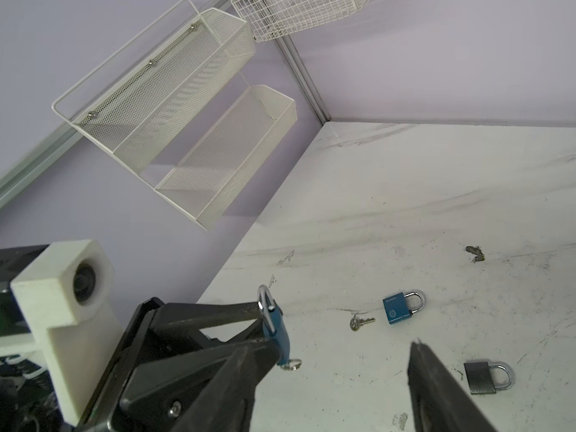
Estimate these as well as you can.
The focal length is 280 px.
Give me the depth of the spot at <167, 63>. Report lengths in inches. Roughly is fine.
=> Maybe 23 in.
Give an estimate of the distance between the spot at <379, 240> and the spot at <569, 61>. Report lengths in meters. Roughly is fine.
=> I get 0.41 m.
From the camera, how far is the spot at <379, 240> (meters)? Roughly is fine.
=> Roughly 0.53 m.
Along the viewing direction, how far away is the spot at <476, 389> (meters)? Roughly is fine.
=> 0.32 m or so.
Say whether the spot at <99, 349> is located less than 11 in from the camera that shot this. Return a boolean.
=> true
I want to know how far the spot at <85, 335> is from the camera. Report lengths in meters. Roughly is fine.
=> Roughly 0.17 m.
